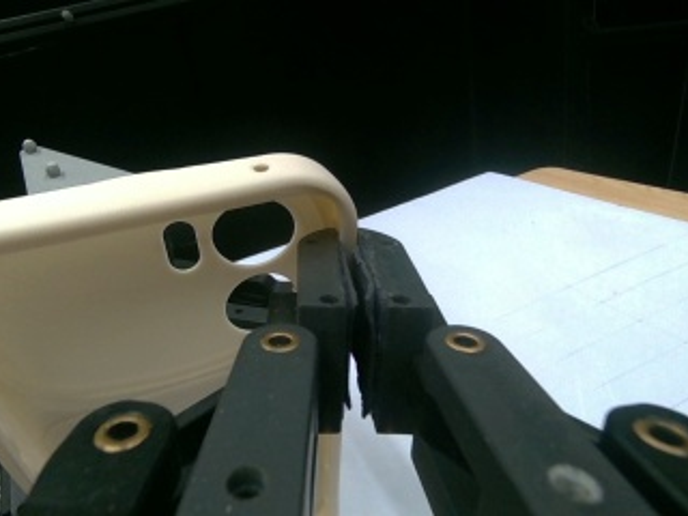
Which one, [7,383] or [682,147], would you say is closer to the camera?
[7,383]

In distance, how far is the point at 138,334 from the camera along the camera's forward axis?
4.82 inches

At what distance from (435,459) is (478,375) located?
0.019 m

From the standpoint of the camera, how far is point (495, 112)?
1.485 meters

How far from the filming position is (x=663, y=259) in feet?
1.303

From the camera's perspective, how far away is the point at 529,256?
438 mm

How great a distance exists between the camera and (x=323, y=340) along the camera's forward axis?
0.265 feet

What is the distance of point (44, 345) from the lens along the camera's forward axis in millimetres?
106

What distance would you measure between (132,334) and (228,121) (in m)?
1.068

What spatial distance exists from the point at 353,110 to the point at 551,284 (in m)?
0.973

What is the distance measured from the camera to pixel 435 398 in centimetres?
7.2

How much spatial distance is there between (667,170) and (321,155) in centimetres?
95.3

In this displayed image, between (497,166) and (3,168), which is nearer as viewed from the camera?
(3,168)

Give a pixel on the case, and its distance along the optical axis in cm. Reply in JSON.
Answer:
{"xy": [102, 291], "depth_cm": 10.8}

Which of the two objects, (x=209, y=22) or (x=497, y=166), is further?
(x=497, y=166)

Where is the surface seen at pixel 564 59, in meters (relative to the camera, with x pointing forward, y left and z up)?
(1.384, -0.629, 0.571)

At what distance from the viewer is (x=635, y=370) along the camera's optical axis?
0.966ft

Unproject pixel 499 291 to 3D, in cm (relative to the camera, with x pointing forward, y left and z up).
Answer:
(39.8, -12.8, -2.8)
